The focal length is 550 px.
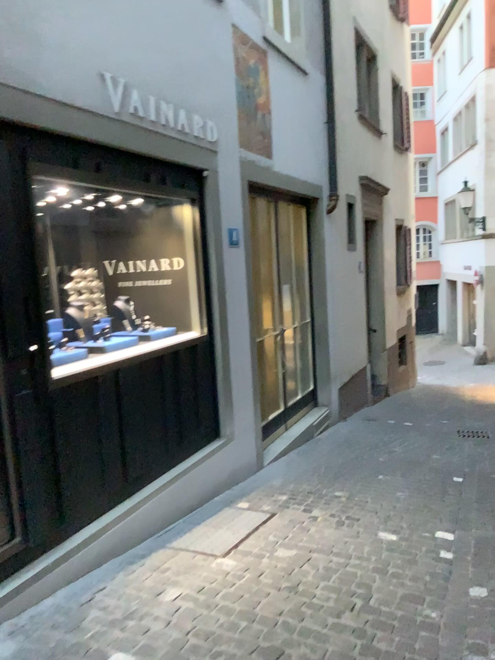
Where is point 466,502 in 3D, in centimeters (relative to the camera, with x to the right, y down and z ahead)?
(167, 136, 418)

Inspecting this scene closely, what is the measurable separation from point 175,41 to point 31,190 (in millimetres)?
1762

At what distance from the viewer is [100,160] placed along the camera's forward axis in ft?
10.4

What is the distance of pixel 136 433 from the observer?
347cm

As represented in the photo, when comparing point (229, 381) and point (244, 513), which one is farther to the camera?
point (229, 381)

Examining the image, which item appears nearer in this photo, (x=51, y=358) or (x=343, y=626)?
(x=343, y=626)

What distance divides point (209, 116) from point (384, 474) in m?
3.32

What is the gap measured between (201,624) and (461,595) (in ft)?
4.32

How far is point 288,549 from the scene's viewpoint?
10.6ft

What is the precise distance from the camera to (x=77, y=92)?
113 inches

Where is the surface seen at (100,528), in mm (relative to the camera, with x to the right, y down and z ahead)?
(-812, 1146, 3072)

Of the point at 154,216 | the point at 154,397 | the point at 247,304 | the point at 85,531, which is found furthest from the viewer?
the point at 247,304

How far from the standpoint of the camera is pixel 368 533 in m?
3.49

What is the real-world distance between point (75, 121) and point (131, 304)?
1840 millimetres

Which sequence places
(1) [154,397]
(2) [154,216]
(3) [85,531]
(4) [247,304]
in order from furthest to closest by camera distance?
(4) [247,304] > (2) [154,216] > (1) [154,397] > (3) [85,531]

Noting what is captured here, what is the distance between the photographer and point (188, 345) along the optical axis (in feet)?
13.2

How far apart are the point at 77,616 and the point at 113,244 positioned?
2.86 metres

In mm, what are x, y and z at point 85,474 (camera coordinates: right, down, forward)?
(-888, 835, 3037)

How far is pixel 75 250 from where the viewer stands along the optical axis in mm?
4609

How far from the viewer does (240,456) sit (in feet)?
15.3

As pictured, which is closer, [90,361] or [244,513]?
[90,361]

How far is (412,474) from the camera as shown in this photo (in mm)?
4855

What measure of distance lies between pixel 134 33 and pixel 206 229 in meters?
1.43
